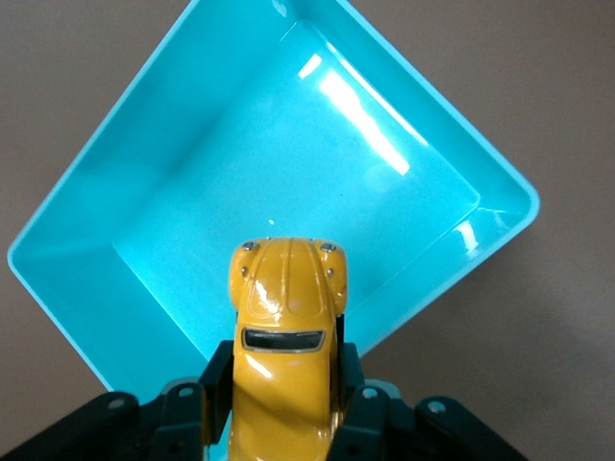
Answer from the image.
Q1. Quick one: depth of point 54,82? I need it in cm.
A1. That's 38.7 cm.

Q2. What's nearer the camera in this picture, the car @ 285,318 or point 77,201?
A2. The car @ 285,318, by the look of it.

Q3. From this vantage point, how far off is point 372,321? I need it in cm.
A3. 26.6 cm.

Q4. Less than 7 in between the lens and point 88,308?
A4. Nope.

